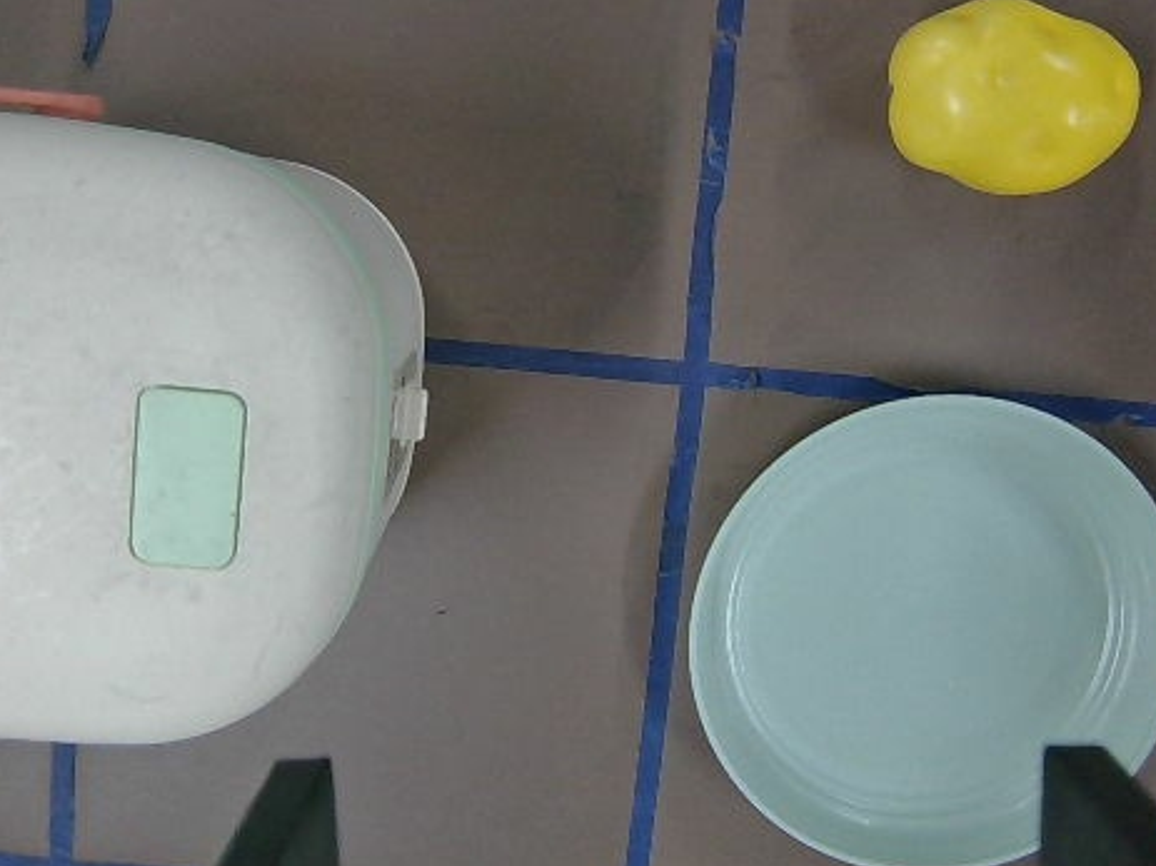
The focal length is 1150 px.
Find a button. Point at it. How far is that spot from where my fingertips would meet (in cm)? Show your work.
Where the fingertips would meet: pixel (682, 783), depth ~ 16.0 cm
Button: pixel (186, 430), depth ~ 27.9 cm
Forward = object depth - fingertip depth = 27.9 - 16.0 = 11.9 cm
Right of the fingertips ~ -11.2 cm
Down from the fingertips ~ -4.0 cm
Total distance = sqrt(forward**2 + right**2 + down**2) = sqrt(11.9**2 + (-11.2)**2 + (-4.0)**2) = 16.8 cm
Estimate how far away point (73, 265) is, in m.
0.274
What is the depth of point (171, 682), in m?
0.291
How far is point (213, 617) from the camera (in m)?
0.288
